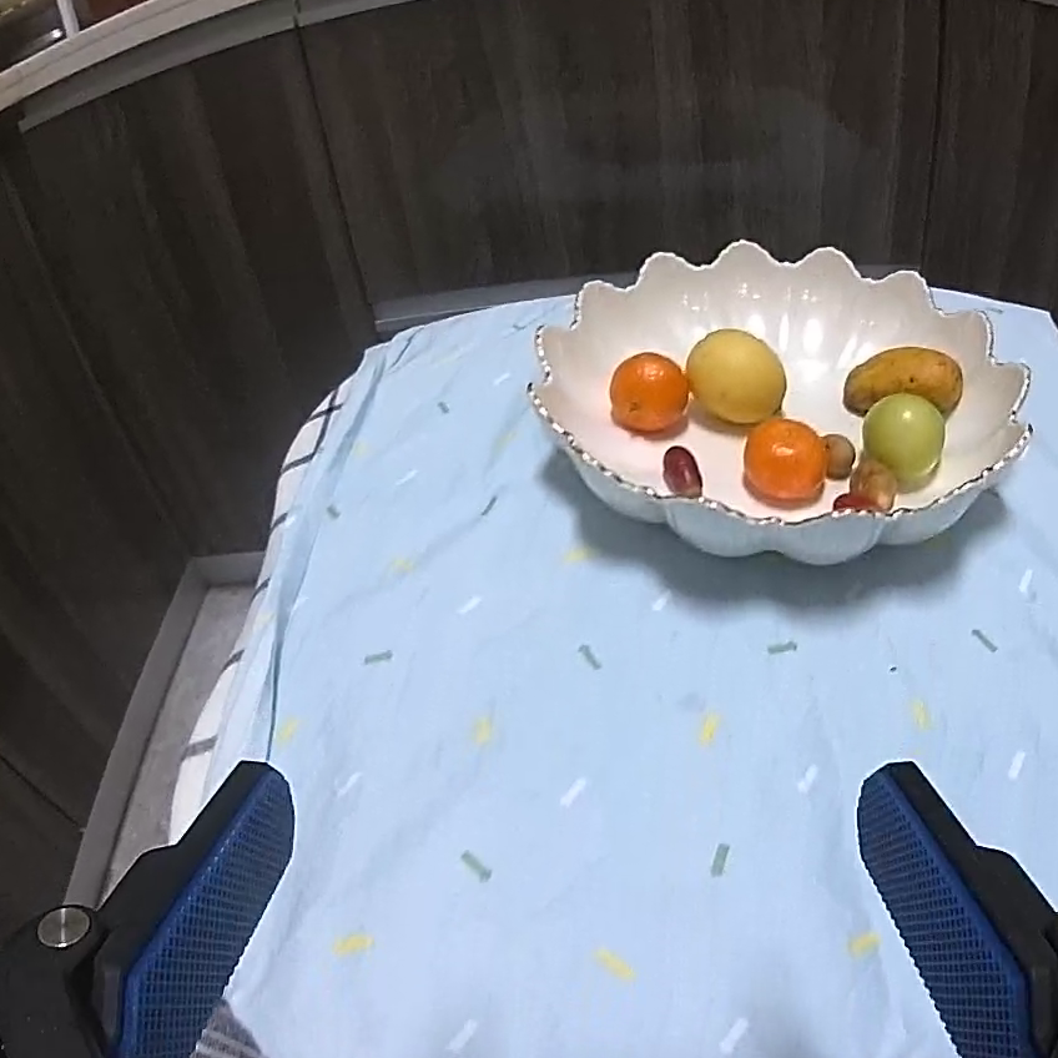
(1) Would the test x < width / 2 evaluate to true for the lemon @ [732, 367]?
Solution: no
(2) To crop away whatever lies beyond the lemon, on the side opposite the green fruit @ [906, 429], which edge of the image would you trim, right or left?
Solution: left
(3) If you ran np.fliplr on the photo, which side would the white scalloped bowl @ [816, 311] appear on, left or right?
Solution: left
